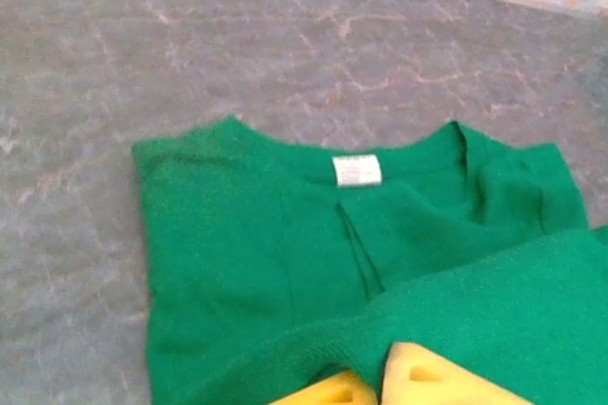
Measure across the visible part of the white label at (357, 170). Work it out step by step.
Real size ≈ 2.9 cm
Endpoints: (337, 172), (380, 169)
Size in the image = √((380 - 337)² + (172 - 169)²) = 43 px
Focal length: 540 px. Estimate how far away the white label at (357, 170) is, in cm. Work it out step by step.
Depth = focal length × real size / size in the image = 540 × 2.9 / 43 = 36.4 cm
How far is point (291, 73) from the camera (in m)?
0.38
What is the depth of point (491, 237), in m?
0.35
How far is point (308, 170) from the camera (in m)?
0.34
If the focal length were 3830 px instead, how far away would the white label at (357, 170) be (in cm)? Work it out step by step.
Depth = focal length × real size / size in the image = 3830 × 2.9 / 43 = 258.3 cm
